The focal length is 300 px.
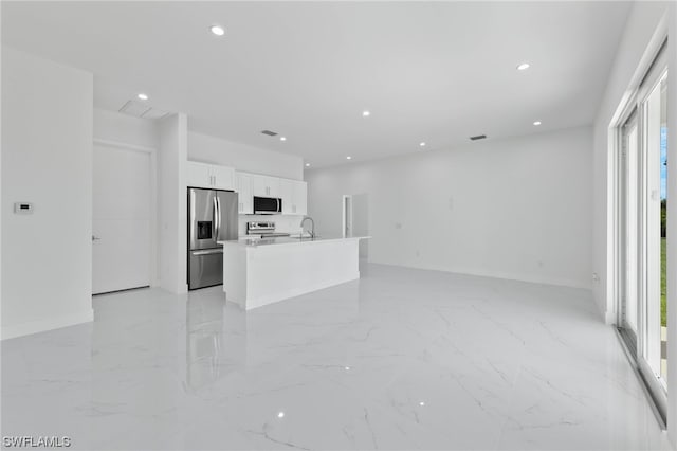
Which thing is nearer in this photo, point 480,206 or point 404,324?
point 404,324

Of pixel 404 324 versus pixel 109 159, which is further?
pixel 109 159

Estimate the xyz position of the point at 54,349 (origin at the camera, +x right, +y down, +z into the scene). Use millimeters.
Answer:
(-2537, 1110, 2672)

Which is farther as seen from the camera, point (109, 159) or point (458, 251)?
point (458, 251)

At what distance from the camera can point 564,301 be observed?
4395 mm

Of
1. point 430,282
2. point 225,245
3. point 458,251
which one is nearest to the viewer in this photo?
point 225,245

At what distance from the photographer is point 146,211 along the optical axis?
203 inches

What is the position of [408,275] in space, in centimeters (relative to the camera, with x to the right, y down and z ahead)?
(150, 107, 639)

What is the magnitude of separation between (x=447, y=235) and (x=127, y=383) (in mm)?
6373

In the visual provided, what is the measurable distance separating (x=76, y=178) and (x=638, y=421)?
5.24 m

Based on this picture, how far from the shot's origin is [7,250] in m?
2.93

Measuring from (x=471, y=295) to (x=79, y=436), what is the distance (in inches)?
182

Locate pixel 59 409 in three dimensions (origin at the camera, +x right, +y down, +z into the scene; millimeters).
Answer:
(-1704, 1122, 1829)

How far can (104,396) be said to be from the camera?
1.96 meters

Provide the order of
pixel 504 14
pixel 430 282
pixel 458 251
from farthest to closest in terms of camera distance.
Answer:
pixel 458 251 → pixel 430 282 → pixel 504 14

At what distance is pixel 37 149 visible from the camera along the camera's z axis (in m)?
3.10

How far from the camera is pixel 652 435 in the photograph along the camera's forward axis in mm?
1641

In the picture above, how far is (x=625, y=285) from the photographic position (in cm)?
327

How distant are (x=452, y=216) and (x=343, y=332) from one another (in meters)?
4.79

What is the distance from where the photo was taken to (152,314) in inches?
145

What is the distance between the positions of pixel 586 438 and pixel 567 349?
1322 millimetres

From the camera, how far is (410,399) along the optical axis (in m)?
1.96

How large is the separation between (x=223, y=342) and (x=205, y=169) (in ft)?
11.5
